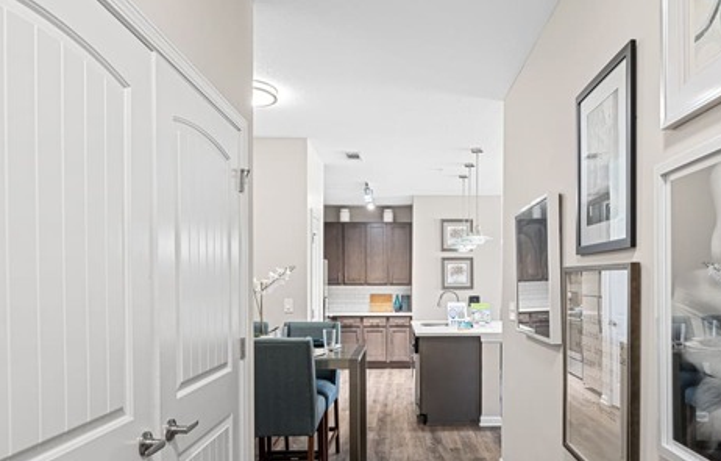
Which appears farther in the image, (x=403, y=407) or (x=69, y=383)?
(x=403, y=407)

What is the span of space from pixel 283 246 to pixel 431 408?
2.00 metres

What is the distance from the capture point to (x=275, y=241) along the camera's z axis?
4.81 meters

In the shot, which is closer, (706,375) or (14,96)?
(14,96)

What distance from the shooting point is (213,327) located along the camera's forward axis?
6.27ft

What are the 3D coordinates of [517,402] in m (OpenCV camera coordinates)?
(0.97, 1.07, 3.38)

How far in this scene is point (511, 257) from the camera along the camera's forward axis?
372 cm

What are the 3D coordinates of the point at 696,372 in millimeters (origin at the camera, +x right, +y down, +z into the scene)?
(783, 332, 1276)

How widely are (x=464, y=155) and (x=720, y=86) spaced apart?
451 centimetres

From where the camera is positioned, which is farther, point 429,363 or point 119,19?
point 429,363

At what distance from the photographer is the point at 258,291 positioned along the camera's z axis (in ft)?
13.5

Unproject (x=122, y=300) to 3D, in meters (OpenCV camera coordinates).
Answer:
(-0.56, 0.17, 1.29)

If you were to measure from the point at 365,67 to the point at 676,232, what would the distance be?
7.48 feet

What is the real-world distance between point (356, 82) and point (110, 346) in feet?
8.71

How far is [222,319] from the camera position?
2.03m

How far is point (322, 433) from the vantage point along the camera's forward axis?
136 inches

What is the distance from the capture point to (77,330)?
43.5 inches

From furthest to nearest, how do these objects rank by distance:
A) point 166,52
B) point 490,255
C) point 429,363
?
point 490,255 > point 429,363 > point 166,52

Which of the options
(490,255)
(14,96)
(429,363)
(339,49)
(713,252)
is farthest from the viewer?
(490,255)

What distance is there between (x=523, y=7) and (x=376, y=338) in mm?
6378

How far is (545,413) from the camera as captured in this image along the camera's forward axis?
269cm

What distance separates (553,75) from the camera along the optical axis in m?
2.65

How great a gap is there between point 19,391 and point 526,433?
2.79 metres
